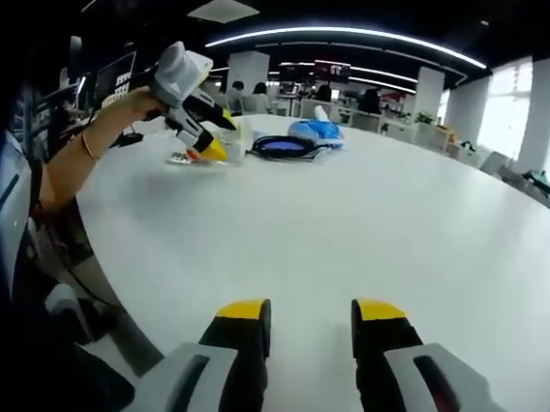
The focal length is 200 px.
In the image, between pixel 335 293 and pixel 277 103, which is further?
pixel 277 103

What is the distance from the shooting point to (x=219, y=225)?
22.0 centimetres

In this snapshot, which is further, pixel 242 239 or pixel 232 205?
pixel 232 205

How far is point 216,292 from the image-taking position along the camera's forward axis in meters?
0.14

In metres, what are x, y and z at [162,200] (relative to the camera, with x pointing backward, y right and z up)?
(-0.262, -0.162, 0.008)

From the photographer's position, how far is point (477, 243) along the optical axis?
0.623 feet

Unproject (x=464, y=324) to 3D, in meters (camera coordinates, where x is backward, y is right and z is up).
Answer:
(-0.096, 0.158, -0.105)

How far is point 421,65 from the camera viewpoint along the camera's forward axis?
3.36m

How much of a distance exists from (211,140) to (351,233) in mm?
243

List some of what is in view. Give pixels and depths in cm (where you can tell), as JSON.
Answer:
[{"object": "round white table", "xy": [366, 225], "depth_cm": 23.0}, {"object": "ring", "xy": [281, 148]}, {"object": "bag", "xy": [318, 132], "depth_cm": 47.3}]

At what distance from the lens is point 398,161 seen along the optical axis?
512 mm

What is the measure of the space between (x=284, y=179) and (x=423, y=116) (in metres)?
3.96

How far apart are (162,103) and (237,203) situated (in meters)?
0.19

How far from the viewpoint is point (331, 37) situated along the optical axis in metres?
3.57

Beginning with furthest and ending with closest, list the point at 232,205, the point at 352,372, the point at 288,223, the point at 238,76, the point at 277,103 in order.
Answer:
1. the point at 238,76
2. the point at 277,103
3. the point at 232,205
4. the point at 288,223
5. the point at 352,372

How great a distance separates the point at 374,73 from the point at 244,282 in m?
5.86

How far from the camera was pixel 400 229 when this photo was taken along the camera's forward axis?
0.22m

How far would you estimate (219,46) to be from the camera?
4360mm
